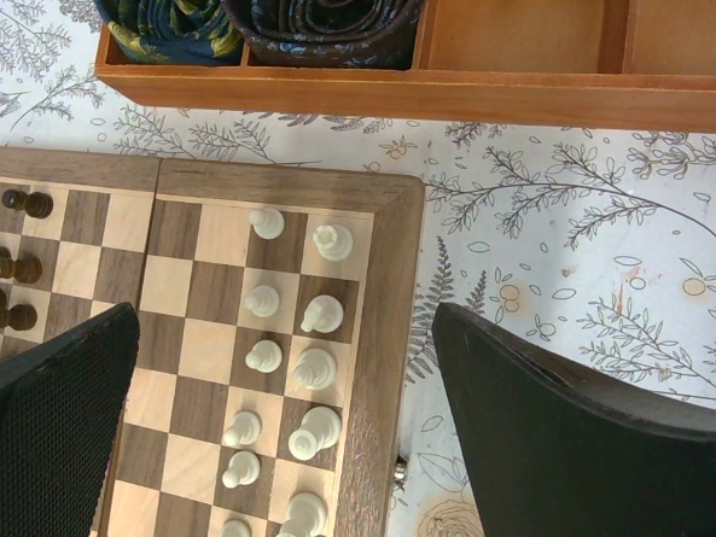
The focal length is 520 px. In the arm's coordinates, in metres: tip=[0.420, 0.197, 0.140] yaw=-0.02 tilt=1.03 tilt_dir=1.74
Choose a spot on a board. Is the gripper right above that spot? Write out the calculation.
Board: pixel (158, 247)
Going straight down, the gripper lands at: (355, 319)
Offset right in the picture ≈ -0.108 m
Offset up in the picture ≈ 0.039 m
Picture right, in the arm's axes = (cos(yaw), sin(yaw)) = (cos(-0.02), sin(-0.02)) = (1.000, -0.020)
Picture up, in the arm's axes = (-sin(yaw), cos(yaw)) = (0.020, 1.000)
Move = offset right × picture right + offset up × picture up = -0.108 × (1.000, -0.020) + 0.039 × (0.020, 1.000) = (-0.107, 0.041) m
Target = tip + move = (0.420, 0.197) + (-0.107, 0.041) = (0.313, 0.238) m
Distance to move = √((-0.107)² + 0.041²) = 0.115 m
Lined up (within 0.02 m)? 0.115 ≥ 0.02, so no
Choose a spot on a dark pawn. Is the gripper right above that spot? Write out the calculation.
Dark pawn: pixel (34, 202)
Going straight down, the gripper lands at: (355, 319)
Offset right in the picture ≈ -0.187 m
Offset up in the picture ≈ 0.068 m
Picture right, in the arm's axes = (cos(yaw), sin(yaw)) = (cos(-0.02), sin(-0.02)) = (1.000, -0.020)
Picture up, in the arm's axes = (-sin(yaw), cos(yaw)) = (0.020, 1.000)
Move = offset right × picture right + offset up × picture up = -0.187 × (1.000, -0.020) + 0.068 × (0.020, 1.000) = (-0.186, 0.072) m
Target = tip + move = (0.420, 0.197) + (-0.186, 0.072) = (0.234, 0.269) m
Distance to move = √((-0.186)² + 0.072²) = 0.199 m
Lined up (within 0.02 m)? 0.199 ≥ 0.02, so no
